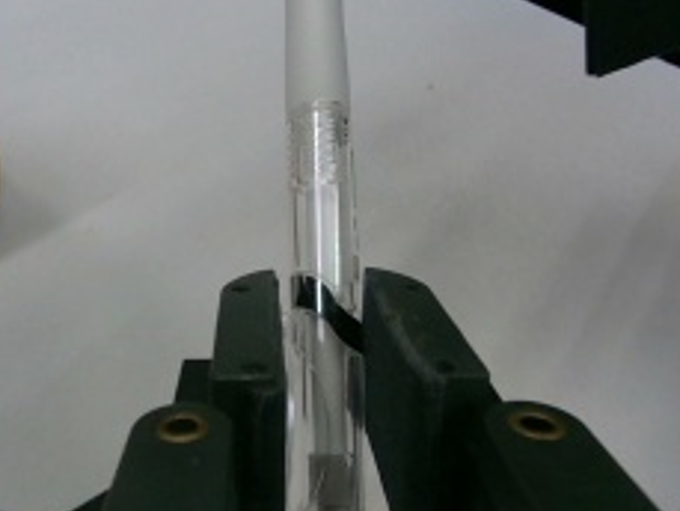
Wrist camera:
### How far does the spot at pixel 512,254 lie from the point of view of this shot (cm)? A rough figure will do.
28 centimeters

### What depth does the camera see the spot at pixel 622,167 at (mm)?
345 millimeters

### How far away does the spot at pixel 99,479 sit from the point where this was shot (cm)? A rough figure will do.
17 centimeters

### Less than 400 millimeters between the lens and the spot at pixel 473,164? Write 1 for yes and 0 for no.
1

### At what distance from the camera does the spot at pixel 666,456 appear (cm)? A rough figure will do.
23 centimeters

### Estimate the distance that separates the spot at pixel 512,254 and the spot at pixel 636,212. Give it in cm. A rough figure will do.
8 centimeters

